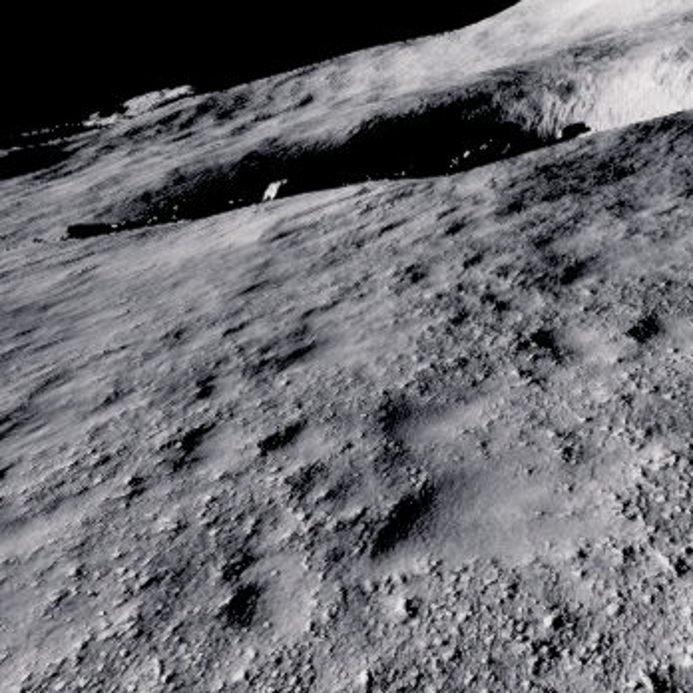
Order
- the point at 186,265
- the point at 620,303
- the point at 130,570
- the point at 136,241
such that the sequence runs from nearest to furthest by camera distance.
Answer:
the point at 130,570 → the point at 620,303 → the point at 186,265 → the point at 136,241

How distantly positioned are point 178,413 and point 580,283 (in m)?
5.59

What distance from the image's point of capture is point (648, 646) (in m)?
3.41

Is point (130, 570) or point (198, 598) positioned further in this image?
point (130, 570)

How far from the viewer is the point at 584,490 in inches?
189

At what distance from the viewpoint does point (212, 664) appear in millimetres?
3714

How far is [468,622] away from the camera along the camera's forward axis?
375 cm

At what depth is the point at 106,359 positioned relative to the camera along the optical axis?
9933mm

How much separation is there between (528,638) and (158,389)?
605cm

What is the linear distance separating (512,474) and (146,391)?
5.16 meters

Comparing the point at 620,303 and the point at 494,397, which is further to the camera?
the point at 620,303

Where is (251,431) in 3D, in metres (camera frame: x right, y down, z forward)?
(-1.01, 0.89, 6.62)

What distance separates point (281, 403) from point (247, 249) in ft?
31.1

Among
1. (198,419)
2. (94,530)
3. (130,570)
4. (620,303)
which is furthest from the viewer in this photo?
(620,303)

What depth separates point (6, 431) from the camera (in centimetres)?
795

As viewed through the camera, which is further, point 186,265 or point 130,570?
point 186,265

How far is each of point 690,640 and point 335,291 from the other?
8.30 m

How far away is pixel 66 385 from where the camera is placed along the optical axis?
9.14 m

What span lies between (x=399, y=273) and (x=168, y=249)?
32.1 feet

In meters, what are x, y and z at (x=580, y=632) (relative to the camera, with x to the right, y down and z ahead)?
(1.27, 1.57, 3.56)

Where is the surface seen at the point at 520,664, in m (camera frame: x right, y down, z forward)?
(0.91, 1.69, 3.41)

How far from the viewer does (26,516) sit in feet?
18.7

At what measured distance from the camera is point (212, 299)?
12.1 metres
